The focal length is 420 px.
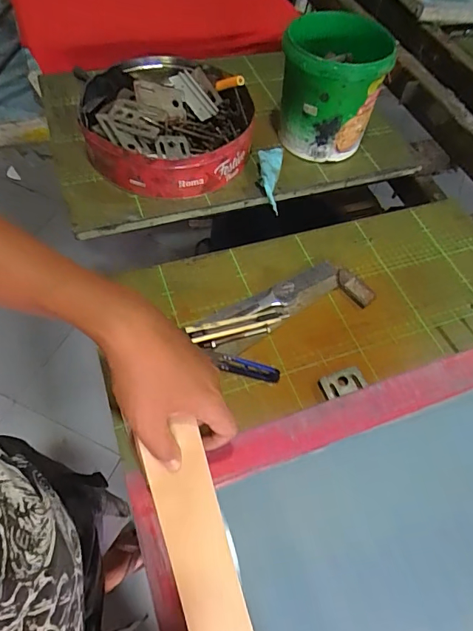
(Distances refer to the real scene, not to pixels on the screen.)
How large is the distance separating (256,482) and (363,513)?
0.103m

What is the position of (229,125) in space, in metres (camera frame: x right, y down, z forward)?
(-0.011, -0.316, 0.696)

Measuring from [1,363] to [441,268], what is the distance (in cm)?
132.3

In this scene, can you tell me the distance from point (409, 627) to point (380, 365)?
25.8 cm

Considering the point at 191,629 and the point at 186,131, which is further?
the point at 186,131

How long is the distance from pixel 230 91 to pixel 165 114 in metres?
0.134

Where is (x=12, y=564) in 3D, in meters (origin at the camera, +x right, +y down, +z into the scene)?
(-0.134, 0.149, 0.257)

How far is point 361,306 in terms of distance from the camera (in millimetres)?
555

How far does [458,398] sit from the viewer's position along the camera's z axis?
1.477 ft

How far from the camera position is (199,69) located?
0.691 m

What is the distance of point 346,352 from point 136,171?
0.378m

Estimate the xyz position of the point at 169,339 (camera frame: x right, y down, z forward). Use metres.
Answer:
(-0.049, 0.017, 0.309)

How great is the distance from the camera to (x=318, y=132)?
0.651m

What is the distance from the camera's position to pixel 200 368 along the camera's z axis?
321 millimetres

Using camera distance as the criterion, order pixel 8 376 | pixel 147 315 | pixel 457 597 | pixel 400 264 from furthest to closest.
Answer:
pixel 8 376 > pixel 400 264 > pixel 457 597 > pixel 147 315

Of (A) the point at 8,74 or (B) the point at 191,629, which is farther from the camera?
(A) the point at 8,74

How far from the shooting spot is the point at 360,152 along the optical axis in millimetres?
705

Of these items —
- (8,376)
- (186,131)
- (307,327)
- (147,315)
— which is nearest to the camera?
(147,315)

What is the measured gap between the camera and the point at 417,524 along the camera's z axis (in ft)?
1.270

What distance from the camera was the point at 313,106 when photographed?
612mm

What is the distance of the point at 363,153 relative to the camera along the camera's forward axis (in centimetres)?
70.6

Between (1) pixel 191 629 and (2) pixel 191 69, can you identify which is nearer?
(1) pixel 191 629

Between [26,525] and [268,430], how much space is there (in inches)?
8.75
